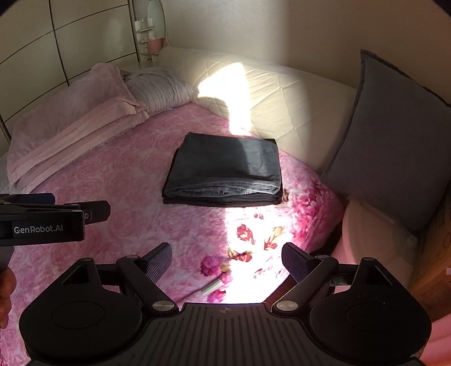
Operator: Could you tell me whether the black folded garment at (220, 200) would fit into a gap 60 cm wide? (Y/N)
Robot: Y
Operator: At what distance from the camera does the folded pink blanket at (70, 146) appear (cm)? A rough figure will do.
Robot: roughly 77 cm
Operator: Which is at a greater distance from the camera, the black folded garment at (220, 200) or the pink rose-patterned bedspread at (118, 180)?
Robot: the pink rose-patterned bedspread
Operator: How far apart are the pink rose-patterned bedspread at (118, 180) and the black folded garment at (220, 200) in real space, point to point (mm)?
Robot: roughly 420 mm
